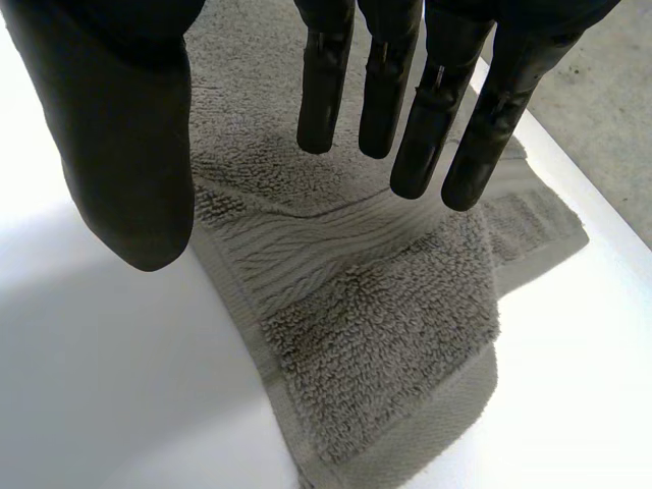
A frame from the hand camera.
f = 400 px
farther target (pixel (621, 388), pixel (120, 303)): pixel (621, 388)
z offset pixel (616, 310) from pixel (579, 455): 12.2 centimeters
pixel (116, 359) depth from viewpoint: 16.3 centimeters
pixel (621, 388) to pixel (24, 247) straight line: 40.2 centimeters
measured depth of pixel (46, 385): 14.9 centimeters
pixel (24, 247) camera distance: 16.6 centimeters
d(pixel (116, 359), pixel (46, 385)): 2.5 centimeters
